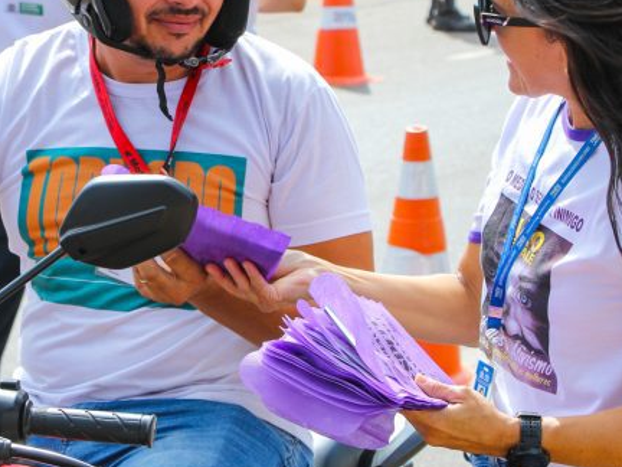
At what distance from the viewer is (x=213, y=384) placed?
108 inches

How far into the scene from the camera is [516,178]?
2.60 meters

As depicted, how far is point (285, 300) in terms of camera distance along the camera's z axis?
8.26 feet

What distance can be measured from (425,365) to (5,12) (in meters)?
2.48

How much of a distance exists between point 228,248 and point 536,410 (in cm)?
56

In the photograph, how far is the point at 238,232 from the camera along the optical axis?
8.10ft

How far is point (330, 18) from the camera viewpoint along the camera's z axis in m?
9.59

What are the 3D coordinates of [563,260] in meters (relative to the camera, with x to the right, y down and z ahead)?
(0.39, 0.04, 2.39)

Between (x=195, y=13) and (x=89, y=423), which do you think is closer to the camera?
(x=89, y=423)

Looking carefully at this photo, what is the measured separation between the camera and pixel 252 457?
2.64m

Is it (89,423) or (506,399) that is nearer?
(89,423)

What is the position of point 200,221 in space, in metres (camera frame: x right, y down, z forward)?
(-0.18, -0.02, 2.45)

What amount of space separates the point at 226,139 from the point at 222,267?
36cm

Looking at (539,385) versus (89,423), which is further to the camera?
(539,385)

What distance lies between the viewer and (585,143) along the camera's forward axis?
95.8 inches

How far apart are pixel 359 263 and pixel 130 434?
91 cm

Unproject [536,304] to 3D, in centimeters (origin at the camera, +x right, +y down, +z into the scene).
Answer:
(35, 11, 245)

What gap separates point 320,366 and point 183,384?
544 mm

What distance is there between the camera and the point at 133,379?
272 cm

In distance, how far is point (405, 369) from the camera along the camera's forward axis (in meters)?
2.31

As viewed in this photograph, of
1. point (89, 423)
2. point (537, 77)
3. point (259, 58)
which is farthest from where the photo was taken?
point (259, 58)

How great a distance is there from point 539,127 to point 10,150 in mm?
965

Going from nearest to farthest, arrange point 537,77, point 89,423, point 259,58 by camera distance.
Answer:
point 89,423 < point 537,77 < point 259,58
